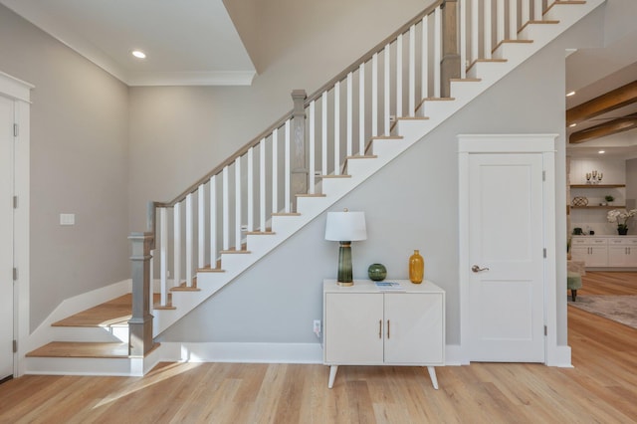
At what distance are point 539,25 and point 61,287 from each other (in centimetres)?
537

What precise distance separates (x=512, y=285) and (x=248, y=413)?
258 cm

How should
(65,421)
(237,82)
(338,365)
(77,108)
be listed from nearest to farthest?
(65,421) < (338,365) < (77,108) < (237,82)

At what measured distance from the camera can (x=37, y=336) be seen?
293cm

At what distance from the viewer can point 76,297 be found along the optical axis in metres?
3.38

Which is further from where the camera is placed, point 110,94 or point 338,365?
point 110,94

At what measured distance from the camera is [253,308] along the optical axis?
120 inches

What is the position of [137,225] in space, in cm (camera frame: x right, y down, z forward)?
(-245, 18, 428)

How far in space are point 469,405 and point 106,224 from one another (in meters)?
4.23

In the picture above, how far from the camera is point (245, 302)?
3.06m

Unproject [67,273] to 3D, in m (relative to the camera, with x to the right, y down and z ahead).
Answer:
(-2.63, 0.64, 3.30)

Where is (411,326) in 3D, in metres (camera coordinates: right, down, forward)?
(0.77, 0.95, 2.62)

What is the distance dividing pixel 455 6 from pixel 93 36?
3636 millimetres

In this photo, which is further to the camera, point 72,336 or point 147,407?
point 72,336

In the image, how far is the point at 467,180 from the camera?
9.86 ft

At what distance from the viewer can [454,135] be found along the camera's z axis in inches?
119

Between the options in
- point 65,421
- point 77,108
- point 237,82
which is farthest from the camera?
point 237,82

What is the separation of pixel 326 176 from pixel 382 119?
1641 millimetres

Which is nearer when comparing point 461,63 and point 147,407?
point 147,407

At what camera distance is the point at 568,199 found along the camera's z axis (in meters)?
7.57

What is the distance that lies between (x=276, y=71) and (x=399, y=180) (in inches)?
94.2

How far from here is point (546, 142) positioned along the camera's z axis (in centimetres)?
298

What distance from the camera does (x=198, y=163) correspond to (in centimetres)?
425
